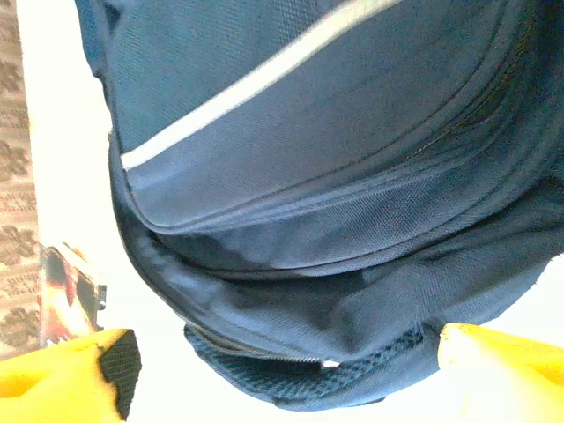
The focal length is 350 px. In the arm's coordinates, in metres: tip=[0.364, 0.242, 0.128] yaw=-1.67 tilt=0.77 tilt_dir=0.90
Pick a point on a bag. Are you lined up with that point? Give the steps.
Bag: pixel (337, 174)
Going straight down, the gripper lands at: (356, 305)
Offset right in the picture ≈ -0.012 m
Offset up in the picture ≈ 0.048 m
Picture right, in the arm's axes = (cos(yaw), sin(yaw)) = (cos(-1.67), sin(-1.67)) = (-0.099, -0.995)
Picture up, in the arm's axes = (-sin(yaw), cos(yaw)) = (0.995, -0.099)
Move = offset right × picture right + offset up × picture up = -0.012 × (-0.099, -0.995) + 0.048 × (0.995, -0.099) = (0.049, 0.007) m
Target = tip + move = (0.364, 0.242) + (0.049, 0.007) = (0.413, 0.249) m
Distance to move = √(0.049² + 0.007²) = 0.049 m
Lined up (within 0.02 m)? 0.049 ≥ 0.02, so no
